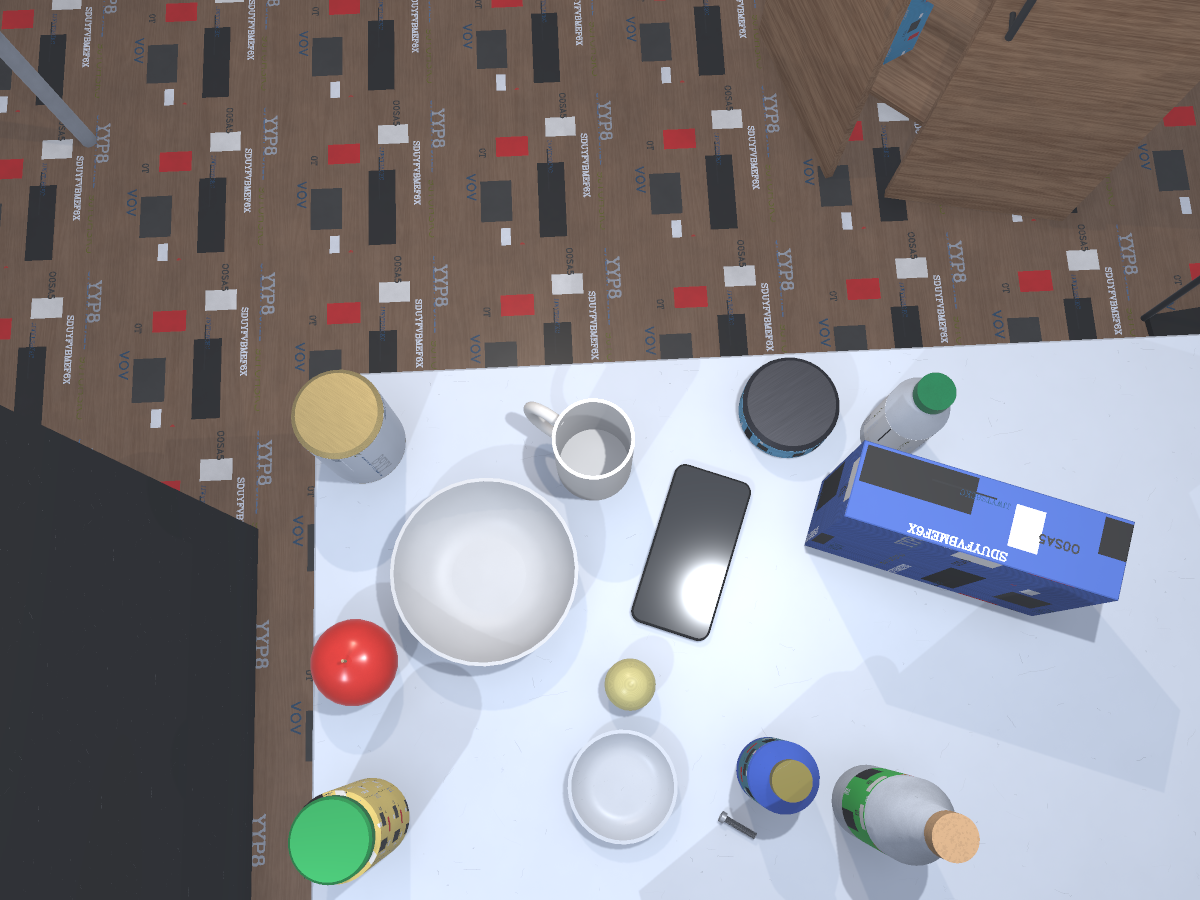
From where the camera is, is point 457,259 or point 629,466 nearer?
point 629,466

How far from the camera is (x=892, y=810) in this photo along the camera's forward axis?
2.476 ft

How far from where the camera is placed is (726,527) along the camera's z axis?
3.117 feet

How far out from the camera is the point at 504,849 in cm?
90.0

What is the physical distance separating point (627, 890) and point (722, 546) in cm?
29.4

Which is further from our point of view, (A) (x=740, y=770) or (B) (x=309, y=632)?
(B) (x=309, y=632)

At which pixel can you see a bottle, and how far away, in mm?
(778,775), 801 mm

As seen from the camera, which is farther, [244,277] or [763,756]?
[244,277]

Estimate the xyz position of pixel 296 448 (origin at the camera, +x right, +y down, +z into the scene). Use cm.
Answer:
(-53.0, -0.3, 190.4)

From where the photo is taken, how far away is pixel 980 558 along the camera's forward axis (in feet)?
2.595

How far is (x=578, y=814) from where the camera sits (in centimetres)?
88.9

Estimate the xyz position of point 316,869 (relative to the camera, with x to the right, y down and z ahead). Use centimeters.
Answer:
(-19.8, 29.2, 75.9)

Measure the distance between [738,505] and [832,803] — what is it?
260 mm

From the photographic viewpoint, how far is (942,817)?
2.248 feet

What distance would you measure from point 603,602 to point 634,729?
0.110 m

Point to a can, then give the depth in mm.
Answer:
[348,426], 865 mm

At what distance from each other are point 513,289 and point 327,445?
1144 millimetres

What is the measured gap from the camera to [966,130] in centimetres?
174.6

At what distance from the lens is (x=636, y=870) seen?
35.29 inches
